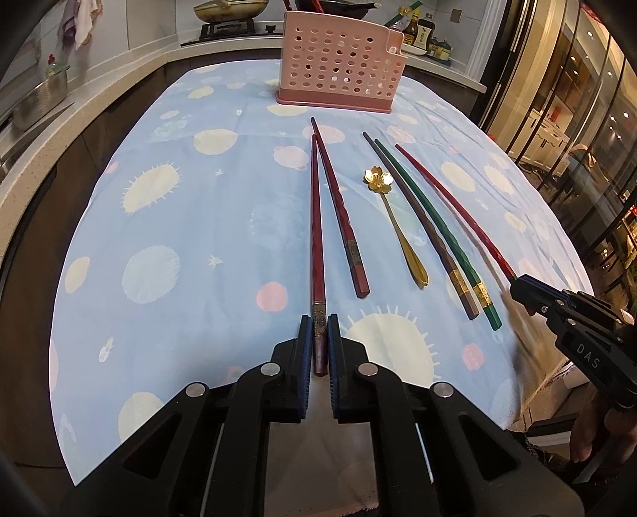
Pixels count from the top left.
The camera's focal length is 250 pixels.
What's the range from the camera to the green chopstick near 438,222? Measure in centimeters. 19.8
Which is farther away in this picture, the gold flower spoon near 393,222 or the blue spotted tablecloth near 179,222? gold flower spoon
Okay, the surface at 287,72 versus the dark red chopstick near 316,238: which one's closer to the camera? dark red chopstick near 316,238
How far does the surface at 309,450 lie from the point of view of this shot? Measure in centimeters. 9.6
The surface at 287,72 to the gold flower spoon near 393,222, how far? Measure in centimeters. 25.9
how far is it the dark red chopstick near 316,238 to the green chopstick near 438,222
Measure in centimeters. 11.3
How much distance lies between the surface at 309,450 and the surface at 490,331, point to point? Measure in centimeters. 14.9
